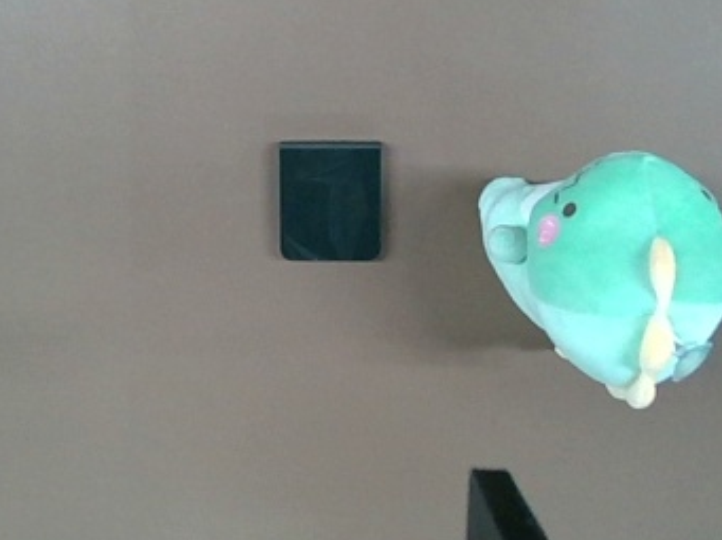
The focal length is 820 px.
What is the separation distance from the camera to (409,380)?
0.62m

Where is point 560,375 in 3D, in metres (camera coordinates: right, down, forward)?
(0.143, 0.076, 0.621)

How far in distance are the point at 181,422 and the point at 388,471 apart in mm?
161

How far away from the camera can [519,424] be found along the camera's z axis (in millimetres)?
631

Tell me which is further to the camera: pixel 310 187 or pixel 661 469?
pixel 661 469

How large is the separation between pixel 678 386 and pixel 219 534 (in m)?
0.36

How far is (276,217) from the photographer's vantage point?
1.932 ft

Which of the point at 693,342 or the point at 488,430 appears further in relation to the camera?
the point at 488,430

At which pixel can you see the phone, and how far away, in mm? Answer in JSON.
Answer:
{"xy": [331, 202], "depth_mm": 579}

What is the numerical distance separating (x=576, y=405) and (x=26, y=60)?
47.2 centimetres

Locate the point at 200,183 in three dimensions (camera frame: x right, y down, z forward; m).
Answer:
(-0.116, -0.063, 0.582)

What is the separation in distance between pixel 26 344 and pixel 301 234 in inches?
9.00

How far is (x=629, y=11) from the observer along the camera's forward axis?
55.5cm

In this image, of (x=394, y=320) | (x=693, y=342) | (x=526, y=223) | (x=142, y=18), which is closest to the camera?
(x=693, y=342)

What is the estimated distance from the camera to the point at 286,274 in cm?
60.0

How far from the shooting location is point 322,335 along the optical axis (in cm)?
61.2

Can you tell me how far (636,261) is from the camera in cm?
41.5

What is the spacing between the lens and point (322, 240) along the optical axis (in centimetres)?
58.6
